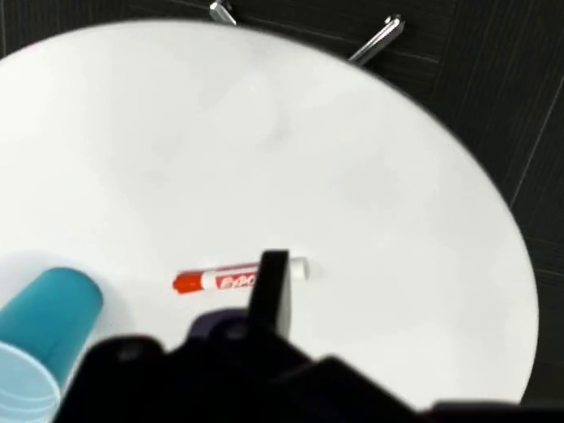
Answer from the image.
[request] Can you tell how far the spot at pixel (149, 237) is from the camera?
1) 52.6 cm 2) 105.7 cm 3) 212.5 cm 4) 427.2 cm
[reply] 1)
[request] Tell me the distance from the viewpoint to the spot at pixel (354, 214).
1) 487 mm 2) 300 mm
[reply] 1)
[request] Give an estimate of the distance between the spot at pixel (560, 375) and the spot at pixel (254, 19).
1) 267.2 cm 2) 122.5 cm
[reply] 2)
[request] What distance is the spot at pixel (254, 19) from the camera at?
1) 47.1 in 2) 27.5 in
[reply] 1)
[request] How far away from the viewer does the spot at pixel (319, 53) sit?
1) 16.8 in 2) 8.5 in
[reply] 1)
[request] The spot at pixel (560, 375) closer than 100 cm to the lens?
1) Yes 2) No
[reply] 2)
